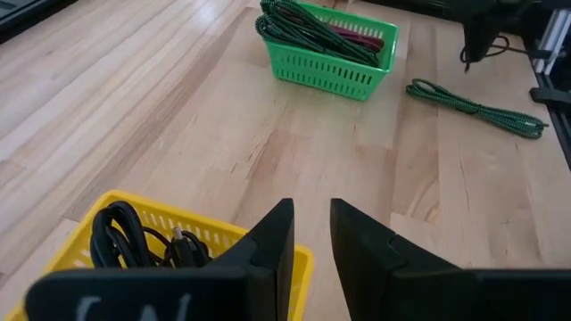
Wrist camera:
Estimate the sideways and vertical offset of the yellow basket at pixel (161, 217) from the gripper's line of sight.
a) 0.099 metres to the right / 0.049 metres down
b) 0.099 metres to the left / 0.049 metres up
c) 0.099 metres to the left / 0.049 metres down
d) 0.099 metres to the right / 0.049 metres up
c
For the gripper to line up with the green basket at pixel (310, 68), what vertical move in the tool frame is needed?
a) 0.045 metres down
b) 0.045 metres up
b
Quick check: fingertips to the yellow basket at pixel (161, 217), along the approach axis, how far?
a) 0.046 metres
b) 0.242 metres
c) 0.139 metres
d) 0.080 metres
d
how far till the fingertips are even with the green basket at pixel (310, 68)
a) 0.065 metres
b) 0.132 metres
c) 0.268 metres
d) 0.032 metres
c
